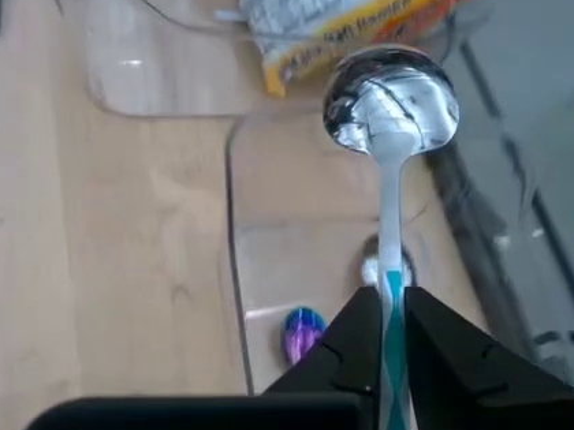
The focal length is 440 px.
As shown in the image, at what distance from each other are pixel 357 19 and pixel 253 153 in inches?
4.37

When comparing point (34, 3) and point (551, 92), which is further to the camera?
point (551, 92)

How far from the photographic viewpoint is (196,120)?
31.2 cm

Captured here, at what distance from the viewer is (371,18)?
0.280 m

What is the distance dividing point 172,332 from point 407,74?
18.8cm

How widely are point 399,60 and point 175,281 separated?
0.603ft

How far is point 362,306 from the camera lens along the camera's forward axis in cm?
9.0

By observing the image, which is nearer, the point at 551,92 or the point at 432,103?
the point at 432,103

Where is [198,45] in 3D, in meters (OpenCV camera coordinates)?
(-0.063, -0.125, 0.341)

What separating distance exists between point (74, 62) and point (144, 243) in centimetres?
13.3

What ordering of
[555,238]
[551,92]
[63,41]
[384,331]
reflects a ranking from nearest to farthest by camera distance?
[384,331] → [63,41] → [555,238] → [551,92]

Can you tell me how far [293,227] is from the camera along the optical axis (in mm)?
296

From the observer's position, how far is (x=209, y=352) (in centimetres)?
24.9

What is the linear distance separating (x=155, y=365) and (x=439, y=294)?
18.8 cm

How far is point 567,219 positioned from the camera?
1.530 metres

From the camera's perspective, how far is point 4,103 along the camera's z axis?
0.283 metres

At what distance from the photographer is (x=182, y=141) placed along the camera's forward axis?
0.995ft

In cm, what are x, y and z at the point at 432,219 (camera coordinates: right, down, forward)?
(11.2, 0.3, 32.9)

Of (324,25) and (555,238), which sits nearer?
(324,25)

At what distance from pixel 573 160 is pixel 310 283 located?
72.89 inches

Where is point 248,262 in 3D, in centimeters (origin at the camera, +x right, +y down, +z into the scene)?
(-2.3, 3.0, 27.8)

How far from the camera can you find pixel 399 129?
0.126m

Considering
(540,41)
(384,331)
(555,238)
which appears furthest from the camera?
(540,41)
